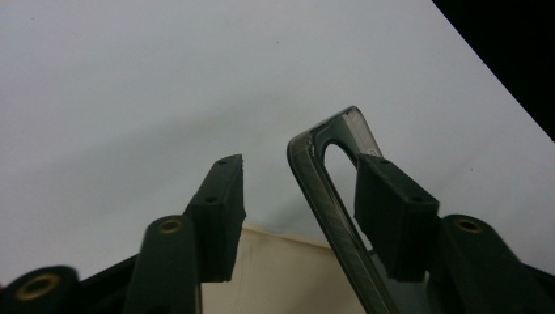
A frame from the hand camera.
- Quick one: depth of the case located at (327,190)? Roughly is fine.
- 109 mm
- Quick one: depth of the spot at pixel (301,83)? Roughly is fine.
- 273 mm
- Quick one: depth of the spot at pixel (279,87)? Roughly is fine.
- 265 mm
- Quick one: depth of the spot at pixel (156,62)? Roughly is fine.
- 238 mm
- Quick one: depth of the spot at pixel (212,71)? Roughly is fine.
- 250 mm
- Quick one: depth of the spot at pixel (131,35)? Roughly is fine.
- 239 mm
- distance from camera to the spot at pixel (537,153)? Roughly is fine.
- 329 mm
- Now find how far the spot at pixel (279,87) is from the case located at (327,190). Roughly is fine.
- 175 mm
